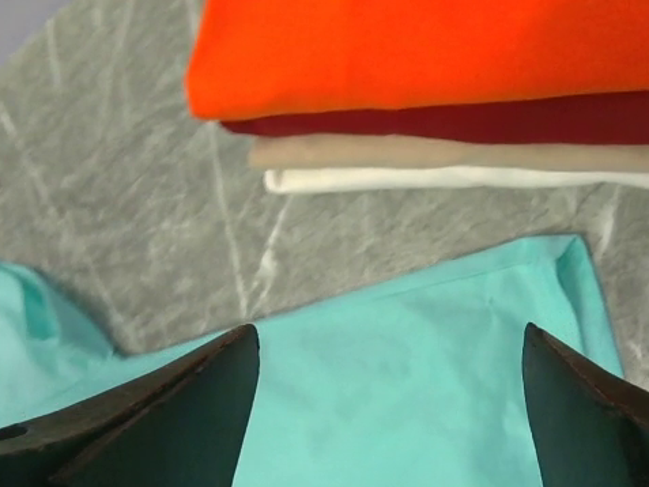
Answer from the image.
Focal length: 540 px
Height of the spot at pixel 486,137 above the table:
7 cm
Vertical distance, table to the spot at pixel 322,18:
11 cm
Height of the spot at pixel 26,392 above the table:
0 cm
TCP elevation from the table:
18 cm
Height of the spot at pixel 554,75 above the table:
10 cm
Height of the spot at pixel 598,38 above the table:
11 cm
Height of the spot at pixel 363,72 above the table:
11 cm
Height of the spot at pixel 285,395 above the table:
0 cm
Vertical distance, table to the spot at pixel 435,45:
11 cm
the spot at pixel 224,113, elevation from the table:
10 cm
